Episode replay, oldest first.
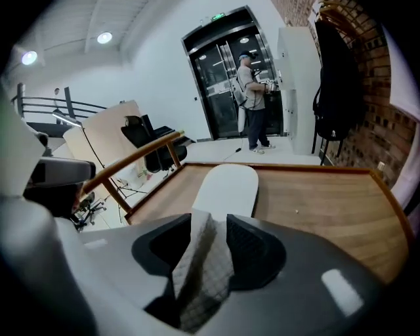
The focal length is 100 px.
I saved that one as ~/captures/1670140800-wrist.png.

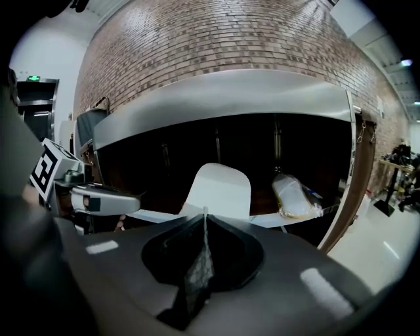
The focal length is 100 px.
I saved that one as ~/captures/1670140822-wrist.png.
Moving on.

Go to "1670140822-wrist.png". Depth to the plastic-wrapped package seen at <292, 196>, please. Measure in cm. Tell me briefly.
About 22cm.
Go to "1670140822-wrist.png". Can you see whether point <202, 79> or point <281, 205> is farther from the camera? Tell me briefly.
Point <281, 205>, by depth.
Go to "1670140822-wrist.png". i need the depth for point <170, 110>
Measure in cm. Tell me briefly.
Around 15cm.
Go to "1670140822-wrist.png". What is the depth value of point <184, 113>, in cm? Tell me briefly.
Its depth is about 15cm.
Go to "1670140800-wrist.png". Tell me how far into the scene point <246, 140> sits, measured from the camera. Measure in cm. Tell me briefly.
It's roughly 225cm from the lens.
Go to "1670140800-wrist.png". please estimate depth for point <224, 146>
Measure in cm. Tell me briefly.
Looks like 230cm.
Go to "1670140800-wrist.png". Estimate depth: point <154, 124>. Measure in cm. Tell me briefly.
338cm from the camera.
